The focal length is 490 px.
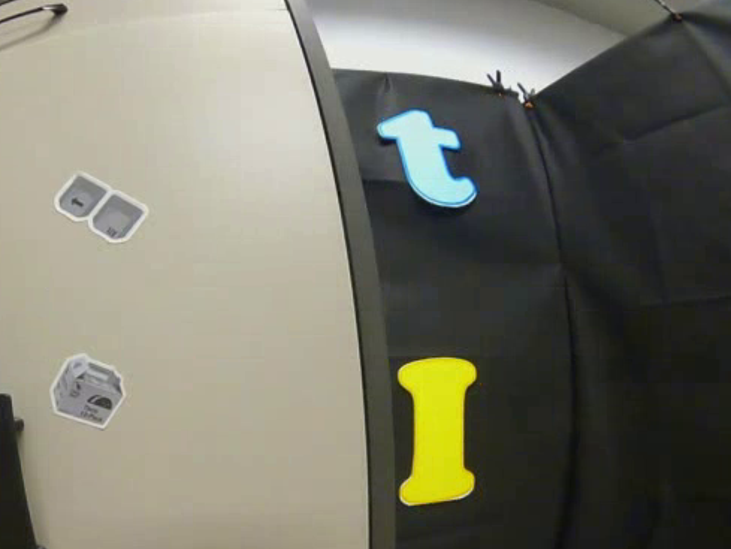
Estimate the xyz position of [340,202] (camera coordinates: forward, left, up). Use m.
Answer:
(0.306, 0.014, 0.052)

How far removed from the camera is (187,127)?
0.974 ft

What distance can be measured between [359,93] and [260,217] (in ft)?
2.996

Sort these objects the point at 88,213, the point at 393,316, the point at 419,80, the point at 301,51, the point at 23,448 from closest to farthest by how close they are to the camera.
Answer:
the point at 23,448, the point at 88,213, the point at 301,51, the point at 393,316, the point at 419,80

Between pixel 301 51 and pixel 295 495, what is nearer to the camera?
pixel 295 495

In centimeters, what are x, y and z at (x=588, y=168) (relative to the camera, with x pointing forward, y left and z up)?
(97.3, -50.7, 28.9)

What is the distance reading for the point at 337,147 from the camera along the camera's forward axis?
0.316 meters

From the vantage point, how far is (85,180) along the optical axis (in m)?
0.270

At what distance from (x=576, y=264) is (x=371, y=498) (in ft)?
2.922

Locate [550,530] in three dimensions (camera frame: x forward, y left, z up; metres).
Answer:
(0.865, -0.455, -0.578)

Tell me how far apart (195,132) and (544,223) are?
92.0 centimetres

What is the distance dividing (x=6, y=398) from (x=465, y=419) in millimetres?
842

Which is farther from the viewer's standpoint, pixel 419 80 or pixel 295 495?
pixel 419 80

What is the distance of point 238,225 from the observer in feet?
0.929

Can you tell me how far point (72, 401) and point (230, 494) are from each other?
0.114 m

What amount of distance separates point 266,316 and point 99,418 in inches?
4.73

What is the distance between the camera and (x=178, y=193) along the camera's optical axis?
0.281 metres

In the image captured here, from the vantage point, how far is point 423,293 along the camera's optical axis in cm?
93.9

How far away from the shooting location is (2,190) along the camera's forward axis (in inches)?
10.10

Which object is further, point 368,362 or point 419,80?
point 419,80

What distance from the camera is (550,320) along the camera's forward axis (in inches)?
38.84

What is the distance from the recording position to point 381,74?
3.696ft

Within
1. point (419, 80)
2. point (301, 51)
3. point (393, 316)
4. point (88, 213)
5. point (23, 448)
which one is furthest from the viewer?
point (419, 80)
